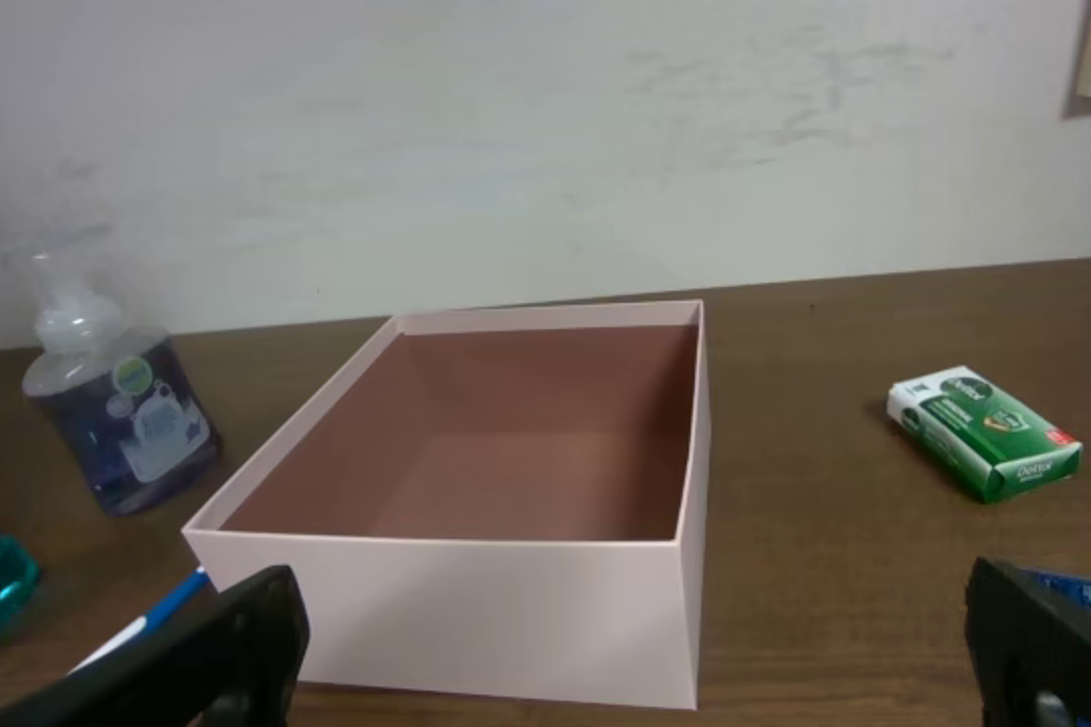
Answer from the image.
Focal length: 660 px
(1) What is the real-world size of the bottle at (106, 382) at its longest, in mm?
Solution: Around 158 mm, longest side.
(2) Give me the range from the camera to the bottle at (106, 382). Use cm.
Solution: 39 cm or so.
